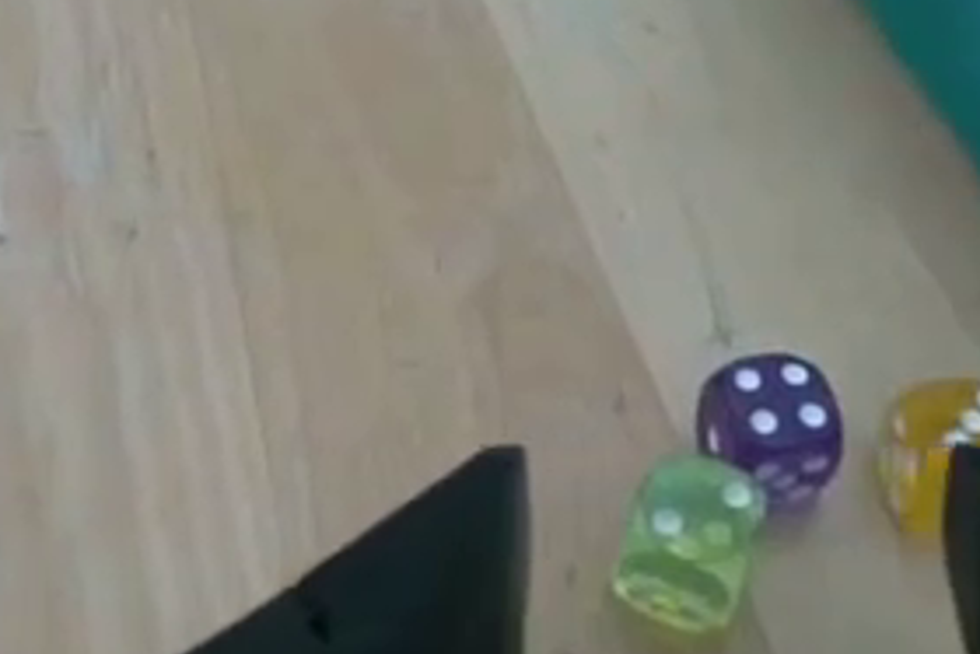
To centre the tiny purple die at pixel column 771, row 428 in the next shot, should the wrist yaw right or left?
Right.
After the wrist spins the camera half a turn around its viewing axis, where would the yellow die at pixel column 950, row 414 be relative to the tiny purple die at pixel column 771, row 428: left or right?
Left.
